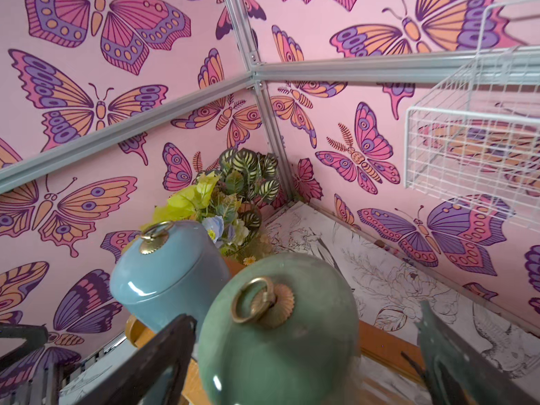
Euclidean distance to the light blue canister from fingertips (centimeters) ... 11.8
